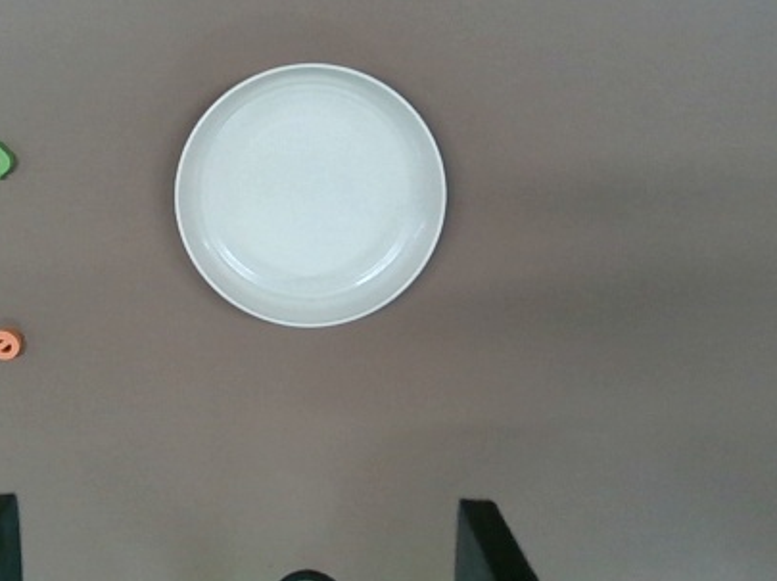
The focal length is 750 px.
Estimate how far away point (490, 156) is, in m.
0.56
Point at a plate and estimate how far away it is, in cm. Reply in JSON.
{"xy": [309, 185], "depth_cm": 56.0}
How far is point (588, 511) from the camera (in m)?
0.65
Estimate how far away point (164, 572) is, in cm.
67.3
